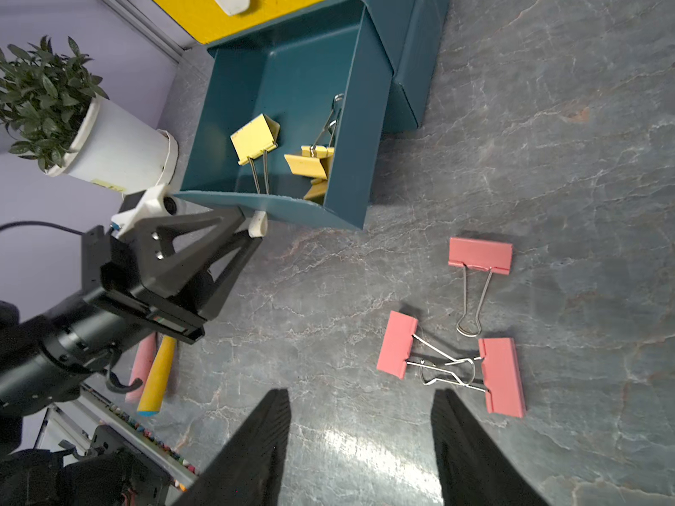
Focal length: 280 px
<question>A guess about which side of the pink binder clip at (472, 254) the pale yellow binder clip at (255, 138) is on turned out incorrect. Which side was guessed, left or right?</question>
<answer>right</answer>
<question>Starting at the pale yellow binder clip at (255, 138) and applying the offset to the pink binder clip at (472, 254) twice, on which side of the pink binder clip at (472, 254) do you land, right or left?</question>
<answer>right</answer>
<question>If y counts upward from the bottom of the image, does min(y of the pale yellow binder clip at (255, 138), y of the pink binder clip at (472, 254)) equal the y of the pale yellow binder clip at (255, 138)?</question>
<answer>no</answer>
